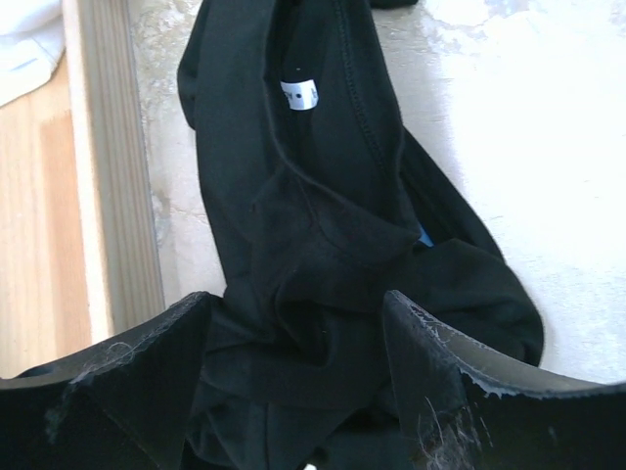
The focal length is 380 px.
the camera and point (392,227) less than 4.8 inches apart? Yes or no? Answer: no
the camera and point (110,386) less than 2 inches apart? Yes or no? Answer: no
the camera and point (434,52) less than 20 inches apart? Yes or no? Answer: yes
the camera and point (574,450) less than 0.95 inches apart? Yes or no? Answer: no
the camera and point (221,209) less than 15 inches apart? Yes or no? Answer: yes
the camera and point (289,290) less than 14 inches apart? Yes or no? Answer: yes
